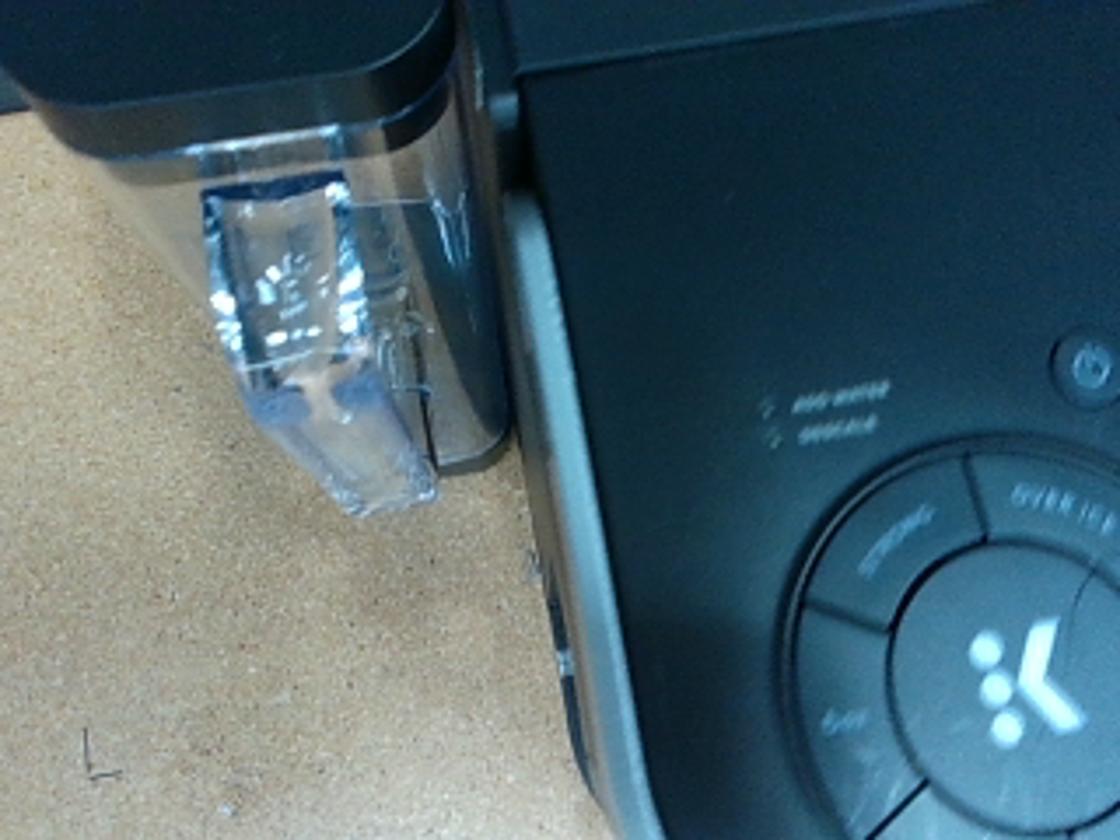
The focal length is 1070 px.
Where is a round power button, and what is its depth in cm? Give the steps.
Pixel: (1086, 358)
Edge pixels: (1086, 330), (1086, 407)
Apparent size = 407 - 330 = 77 px
Real size ≈ 1.2 cm
Depth = focal length × real size / apparent size = 1070 × 1.2 / 77 = 16.7 cm
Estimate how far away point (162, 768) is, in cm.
43.7
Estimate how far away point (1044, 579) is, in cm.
15.6
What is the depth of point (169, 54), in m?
0.177
